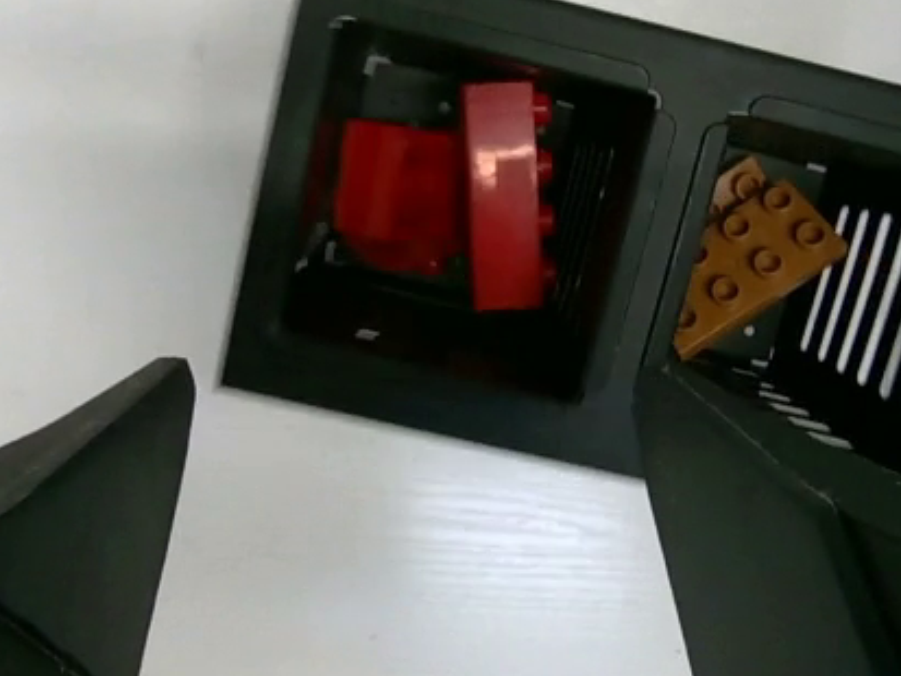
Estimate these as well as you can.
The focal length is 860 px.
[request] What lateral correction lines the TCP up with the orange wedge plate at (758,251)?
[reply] 0.110 m to the right
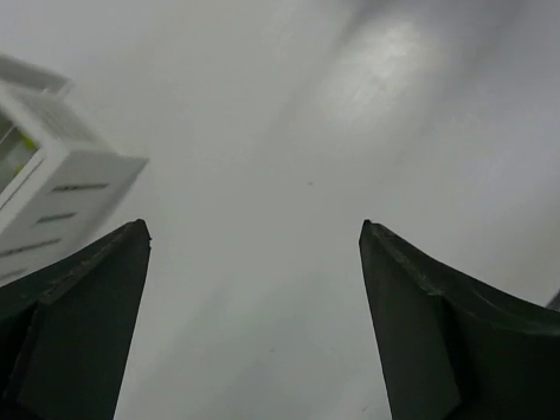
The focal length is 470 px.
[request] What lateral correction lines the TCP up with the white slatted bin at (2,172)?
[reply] 0.214 m to the left
